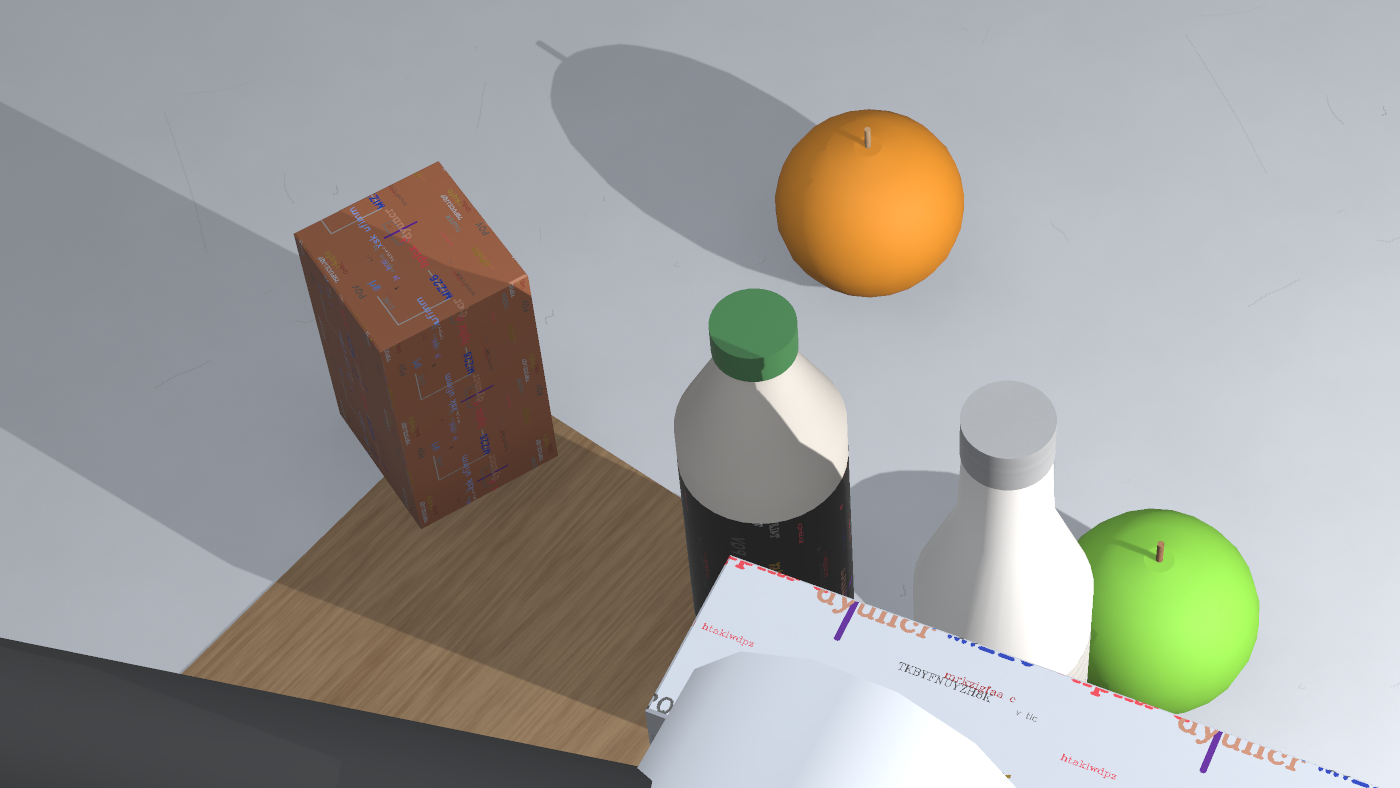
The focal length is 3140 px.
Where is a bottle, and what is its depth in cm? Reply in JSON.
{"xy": [763, 453], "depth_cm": 107.8}
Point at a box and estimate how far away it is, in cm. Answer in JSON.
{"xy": [429, 342], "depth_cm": 116.1}
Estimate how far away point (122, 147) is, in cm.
137.4
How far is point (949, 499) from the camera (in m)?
1.237
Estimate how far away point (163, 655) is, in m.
1.216
